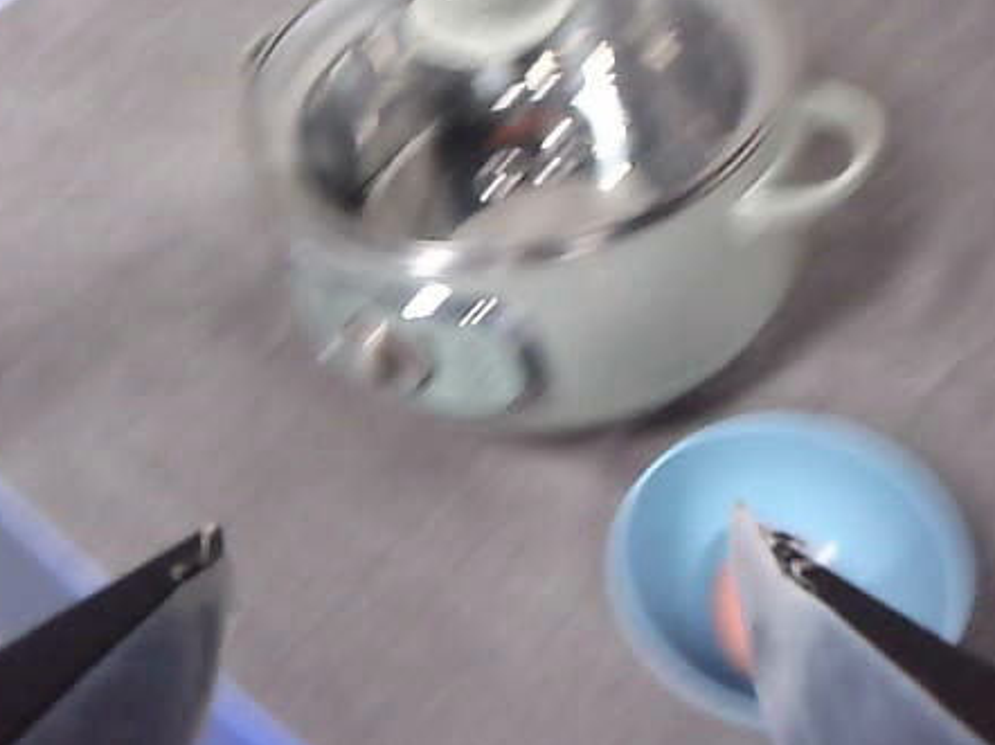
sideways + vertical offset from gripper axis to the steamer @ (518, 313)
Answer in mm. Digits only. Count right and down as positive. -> (+12, +51)
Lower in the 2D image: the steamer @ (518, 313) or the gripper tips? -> the gripper tips
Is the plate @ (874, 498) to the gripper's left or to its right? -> right
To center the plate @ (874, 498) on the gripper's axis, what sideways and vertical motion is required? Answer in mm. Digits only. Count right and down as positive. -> (+148, +119)
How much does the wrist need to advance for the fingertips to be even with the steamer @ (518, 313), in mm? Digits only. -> 248
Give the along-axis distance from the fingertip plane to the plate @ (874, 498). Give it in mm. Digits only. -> 228
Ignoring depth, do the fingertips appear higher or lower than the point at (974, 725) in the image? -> higher
